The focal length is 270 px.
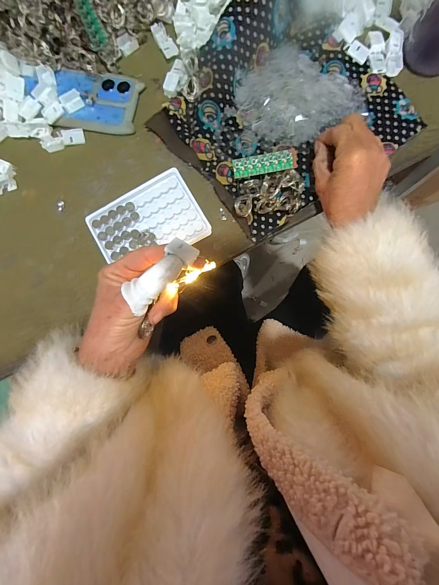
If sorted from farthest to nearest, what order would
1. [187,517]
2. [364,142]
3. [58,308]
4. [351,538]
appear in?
[58,308]
[364,142]
[187,517]
[351,538]

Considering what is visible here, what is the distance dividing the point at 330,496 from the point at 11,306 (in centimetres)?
40.1

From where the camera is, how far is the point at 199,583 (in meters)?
0.13

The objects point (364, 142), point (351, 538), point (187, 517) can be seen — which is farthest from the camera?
point (364, 142)

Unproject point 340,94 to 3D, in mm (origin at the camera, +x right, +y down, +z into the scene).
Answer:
(156, -256, 349)

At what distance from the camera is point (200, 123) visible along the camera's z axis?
34.7 centimetres

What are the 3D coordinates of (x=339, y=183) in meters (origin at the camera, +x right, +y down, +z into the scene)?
(0.131, -0.119, 0.294)

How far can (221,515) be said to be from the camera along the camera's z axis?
0.519 ft

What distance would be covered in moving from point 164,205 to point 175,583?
32.7 centimetres

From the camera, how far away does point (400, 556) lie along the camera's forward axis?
0.12m

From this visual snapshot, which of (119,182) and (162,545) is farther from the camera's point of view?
(119,182)

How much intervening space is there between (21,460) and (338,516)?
0.25 metres

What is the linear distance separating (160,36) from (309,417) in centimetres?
51.1

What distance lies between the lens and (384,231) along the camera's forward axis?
28.5cm

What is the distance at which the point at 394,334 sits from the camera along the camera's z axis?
27.8 centimetres

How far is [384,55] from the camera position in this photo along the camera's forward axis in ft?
1.17

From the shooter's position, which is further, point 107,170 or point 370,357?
point 107,170

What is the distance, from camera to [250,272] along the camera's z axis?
39.81 inches

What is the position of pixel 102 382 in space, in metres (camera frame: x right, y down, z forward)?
(-0.104, 0.080, 0.240)

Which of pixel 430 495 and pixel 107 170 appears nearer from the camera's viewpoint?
pixel 430 495

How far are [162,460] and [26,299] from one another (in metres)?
0.28

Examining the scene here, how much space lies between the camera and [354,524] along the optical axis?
0.13m

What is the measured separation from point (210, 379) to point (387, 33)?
1.628 ft
